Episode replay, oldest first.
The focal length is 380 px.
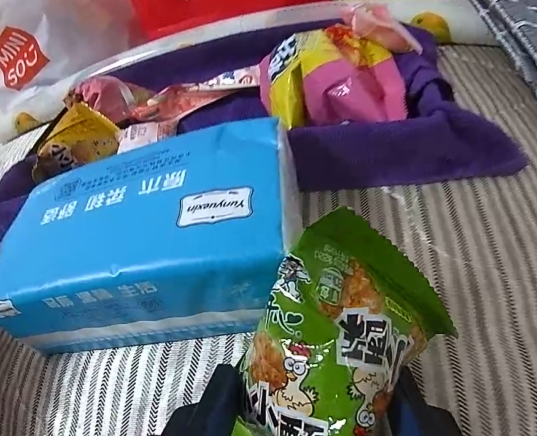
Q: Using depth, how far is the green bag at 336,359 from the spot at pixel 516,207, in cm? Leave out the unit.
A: 15.6
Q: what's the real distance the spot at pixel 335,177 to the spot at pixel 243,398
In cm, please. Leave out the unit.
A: 13.8
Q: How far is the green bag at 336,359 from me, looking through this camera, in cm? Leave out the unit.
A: 8.2
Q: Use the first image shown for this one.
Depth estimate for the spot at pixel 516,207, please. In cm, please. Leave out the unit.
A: 17.4
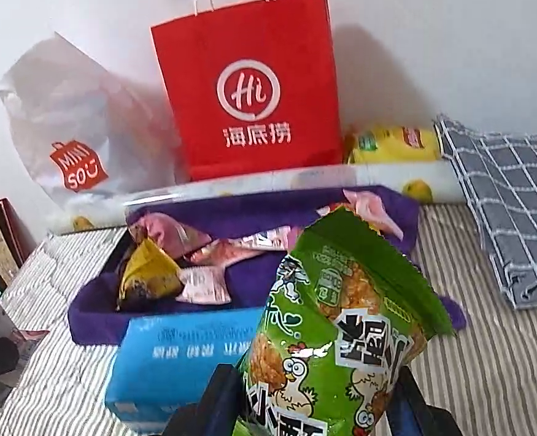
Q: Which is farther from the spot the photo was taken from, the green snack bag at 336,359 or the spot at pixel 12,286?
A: spot at pixel 12,286
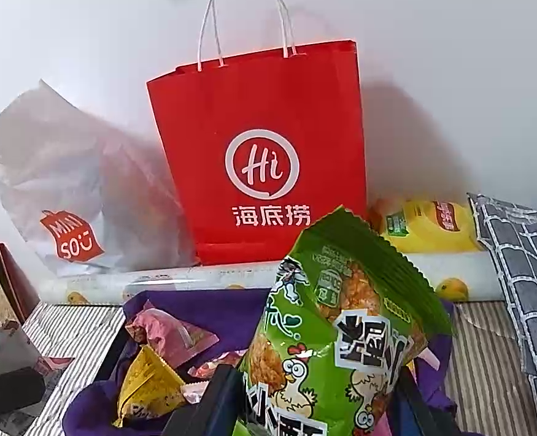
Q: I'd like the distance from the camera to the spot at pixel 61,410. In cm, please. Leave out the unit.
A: 35.0
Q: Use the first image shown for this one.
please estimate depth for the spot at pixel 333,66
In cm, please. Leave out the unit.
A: 19.9
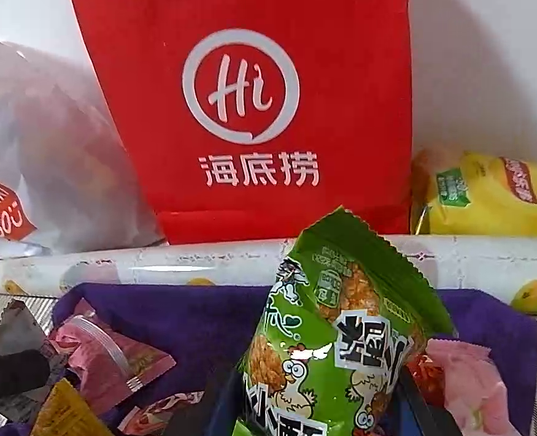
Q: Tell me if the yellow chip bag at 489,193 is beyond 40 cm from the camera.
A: no
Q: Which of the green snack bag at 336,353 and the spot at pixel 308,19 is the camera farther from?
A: spot at pixel 308,19
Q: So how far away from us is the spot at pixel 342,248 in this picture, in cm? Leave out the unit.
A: 9.8
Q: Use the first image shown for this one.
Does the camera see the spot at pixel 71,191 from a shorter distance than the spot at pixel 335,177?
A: yes
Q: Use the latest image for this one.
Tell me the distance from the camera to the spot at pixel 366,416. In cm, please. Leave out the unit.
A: 8.0
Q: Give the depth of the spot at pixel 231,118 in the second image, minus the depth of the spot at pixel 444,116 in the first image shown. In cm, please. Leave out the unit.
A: 32.8
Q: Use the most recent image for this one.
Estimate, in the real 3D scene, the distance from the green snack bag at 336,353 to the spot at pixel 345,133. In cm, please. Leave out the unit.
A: 18.7
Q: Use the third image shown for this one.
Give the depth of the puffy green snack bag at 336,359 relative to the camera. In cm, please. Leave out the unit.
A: 8.4
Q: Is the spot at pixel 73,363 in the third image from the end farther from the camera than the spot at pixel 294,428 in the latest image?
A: yes
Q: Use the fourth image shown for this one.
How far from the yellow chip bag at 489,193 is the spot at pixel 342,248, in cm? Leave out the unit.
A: 24.7
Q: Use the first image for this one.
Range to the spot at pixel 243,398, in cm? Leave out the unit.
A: 9.7
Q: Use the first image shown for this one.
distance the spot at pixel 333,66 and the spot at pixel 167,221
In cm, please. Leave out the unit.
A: 13.0
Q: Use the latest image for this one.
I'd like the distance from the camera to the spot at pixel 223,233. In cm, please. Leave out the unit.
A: 33.0
